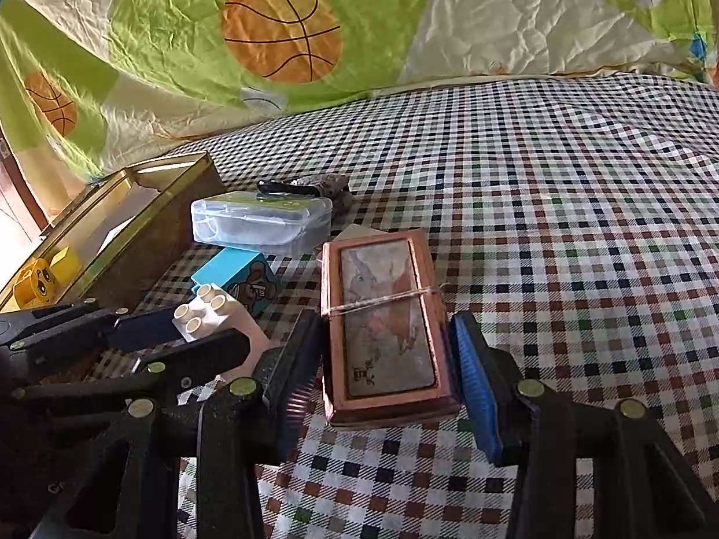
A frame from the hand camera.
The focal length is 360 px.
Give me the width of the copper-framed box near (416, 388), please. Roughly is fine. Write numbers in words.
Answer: four centimetres
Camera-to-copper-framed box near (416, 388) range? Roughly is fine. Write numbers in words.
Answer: ten centimetres
